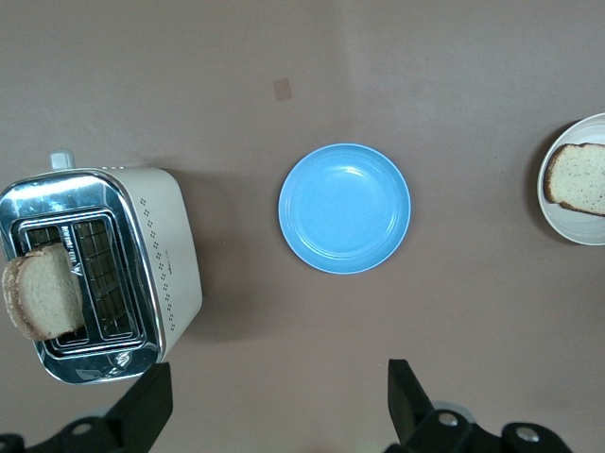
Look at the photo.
What's the biggest dimension of the slice @ (43, 294), in cm? Just the number. 10
